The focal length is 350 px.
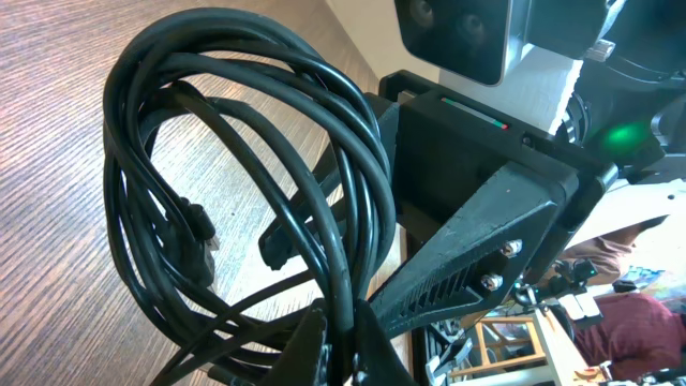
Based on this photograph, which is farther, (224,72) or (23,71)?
(23,71)

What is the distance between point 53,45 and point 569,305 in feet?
6.65

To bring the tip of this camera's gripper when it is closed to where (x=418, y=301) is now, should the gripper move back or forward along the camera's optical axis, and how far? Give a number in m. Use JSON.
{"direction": "forward", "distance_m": 0.022}

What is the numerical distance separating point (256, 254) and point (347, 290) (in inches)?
8.61

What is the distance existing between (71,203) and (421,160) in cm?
18.8

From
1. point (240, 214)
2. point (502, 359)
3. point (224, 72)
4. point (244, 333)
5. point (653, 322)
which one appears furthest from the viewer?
point (502, 359)

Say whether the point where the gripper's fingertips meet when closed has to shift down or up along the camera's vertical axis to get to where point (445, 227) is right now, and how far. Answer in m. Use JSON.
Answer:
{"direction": "up", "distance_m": 0.023}

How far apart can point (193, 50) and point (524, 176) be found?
0.331 feet

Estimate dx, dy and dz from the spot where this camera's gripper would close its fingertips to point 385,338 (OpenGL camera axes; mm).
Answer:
(9, 4, 25)

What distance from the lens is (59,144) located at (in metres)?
0.20

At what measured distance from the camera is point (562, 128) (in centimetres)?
15.6

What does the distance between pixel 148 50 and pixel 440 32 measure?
8.4 cm

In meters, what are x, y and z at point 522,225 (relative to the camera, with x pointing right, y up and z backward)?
(0.054, -0.010, -0.105)

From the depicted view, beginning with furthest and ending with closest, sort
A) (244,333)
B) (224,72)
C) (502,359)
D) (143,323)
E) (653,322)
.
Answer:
(502,359) > (653,322) > (143,323) > (244,333) > (224,72)

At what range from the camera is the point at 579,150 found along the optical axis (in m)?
0.12

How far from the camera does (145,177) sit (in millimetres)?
109

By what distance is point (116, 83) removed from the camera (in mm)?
89

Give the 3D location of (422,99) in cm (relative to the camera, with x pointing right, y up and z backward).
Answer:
(3.3, 3.9, -14.4)

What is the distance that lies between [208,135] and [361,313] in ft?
0.85

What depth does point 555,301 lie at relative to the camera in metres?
1.65

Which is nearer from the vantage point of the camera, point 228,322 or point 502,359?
point 228,322

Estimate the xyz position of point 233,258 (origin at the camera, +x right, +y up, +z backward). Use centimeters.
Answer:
(-8.4, -4.9, -26.4)

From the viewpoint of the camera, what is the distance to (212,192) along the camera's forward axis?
27.5 centimetres

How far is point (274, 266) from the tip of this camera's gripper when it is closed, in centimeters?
4.9

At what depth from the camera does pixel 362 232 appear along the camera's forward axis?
0.289 feet

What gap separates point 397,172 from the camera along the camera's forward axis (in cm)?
16.3

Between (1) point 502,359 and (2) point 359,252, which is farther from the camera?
(1) point 502,359
